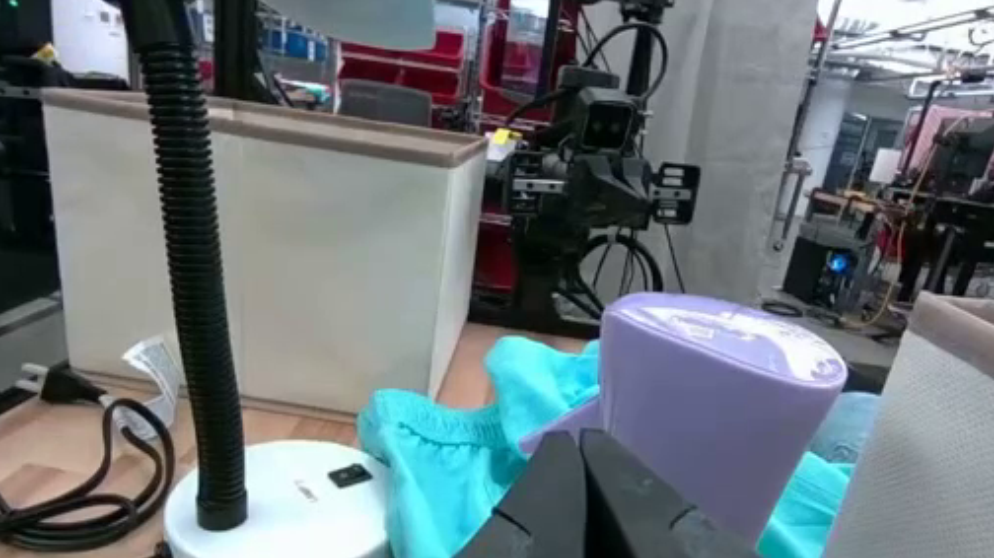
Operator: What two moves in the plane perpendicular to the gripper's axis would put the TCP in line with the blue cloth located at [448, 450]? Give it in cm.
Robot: 4.9 left, then 15.7 down
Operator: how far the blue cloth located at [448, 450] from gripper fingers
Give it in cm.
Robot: 33.2
